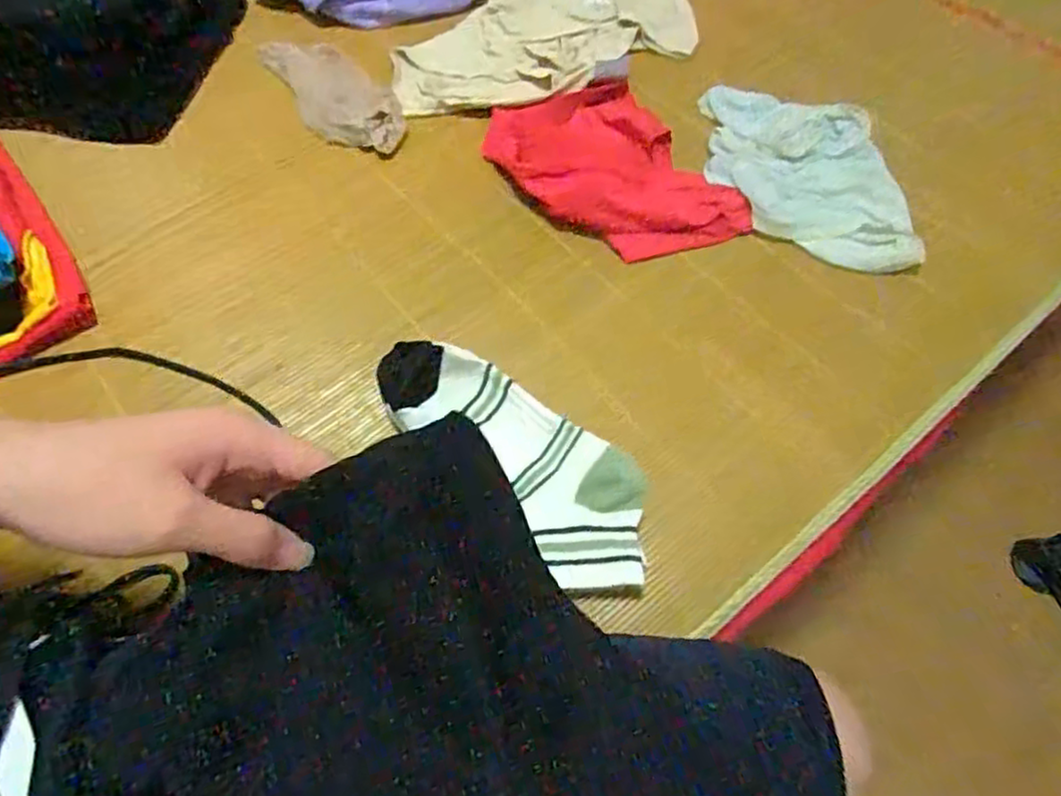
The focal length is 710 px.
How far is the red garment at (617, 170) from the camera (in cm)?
57.8
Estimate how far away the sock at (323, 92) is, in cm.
64.2
